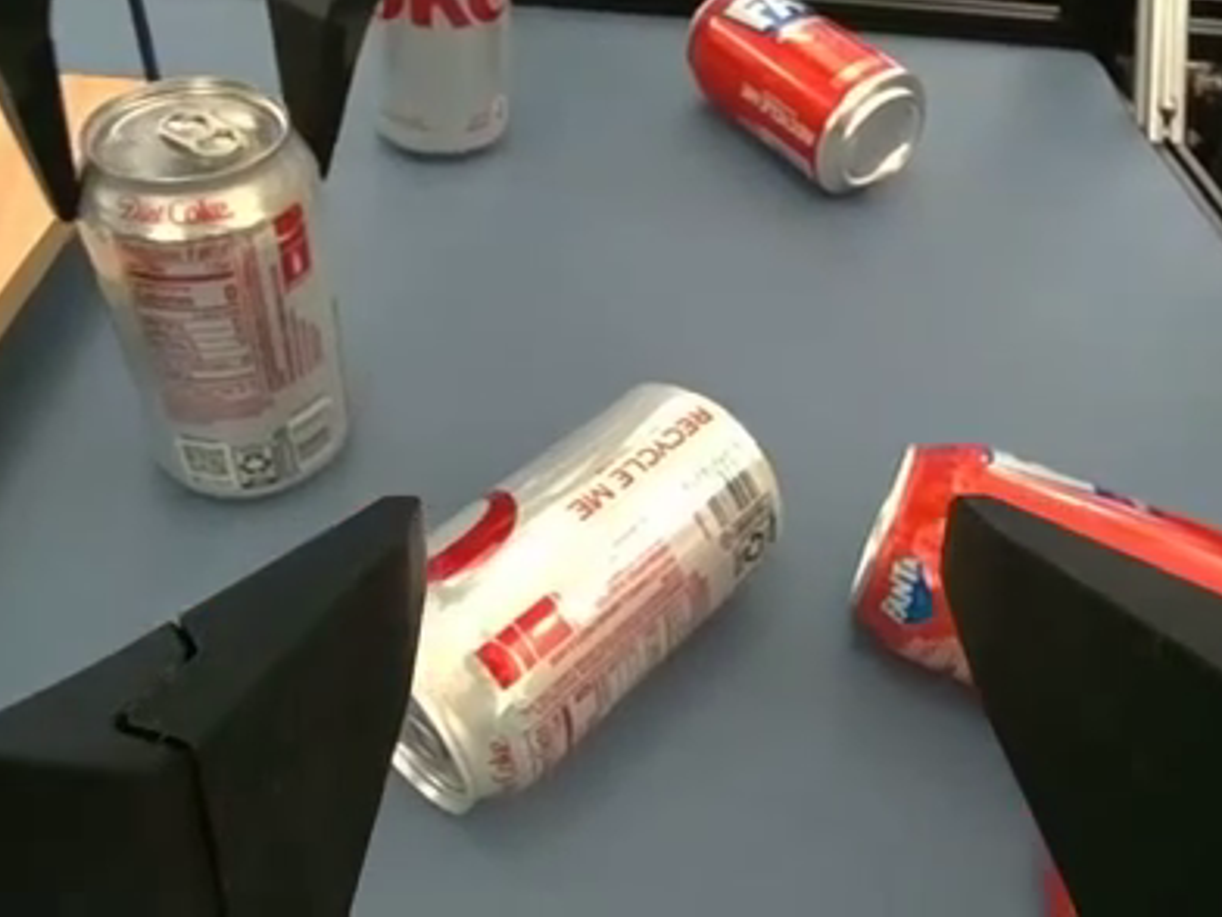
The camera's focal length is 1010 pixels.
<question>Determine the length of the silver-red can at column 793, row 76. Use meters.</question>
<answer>Approx. 0.129m.</answer>
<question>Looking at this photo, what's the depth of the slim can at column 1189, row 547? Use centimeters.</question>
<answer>Approx. 25.9cm.</answer>
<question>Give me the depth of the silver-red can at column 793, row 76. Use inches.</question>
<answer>Approx. 18.5in.</answer>
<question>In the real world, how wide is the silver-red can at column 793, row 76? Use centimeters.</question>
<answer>Approx. 6.4cm.</answer>
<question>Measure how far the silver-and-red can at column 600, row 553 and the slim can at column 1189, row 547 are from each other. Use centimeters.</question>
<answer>Approx. 15.3cm.</answer>
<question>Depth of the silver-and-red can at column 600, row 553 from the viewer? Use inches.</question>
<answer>Approx. 9.8in.</answer>
